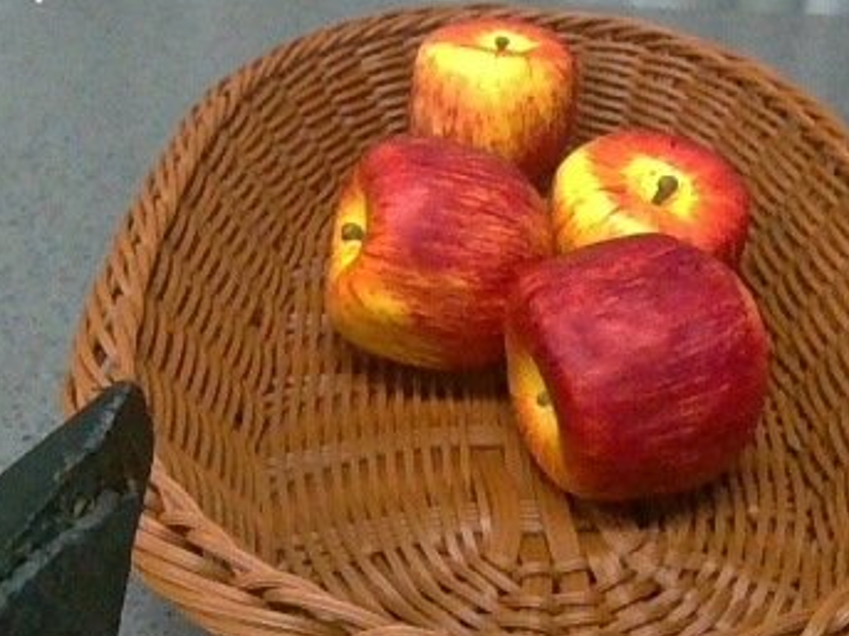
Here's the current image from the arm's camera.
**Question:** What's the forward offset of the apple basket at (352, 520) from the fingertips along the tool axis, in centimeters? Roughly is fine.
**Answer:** 11

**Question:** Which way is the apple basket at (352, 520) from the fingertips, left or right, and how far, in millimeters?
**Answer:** left by 37

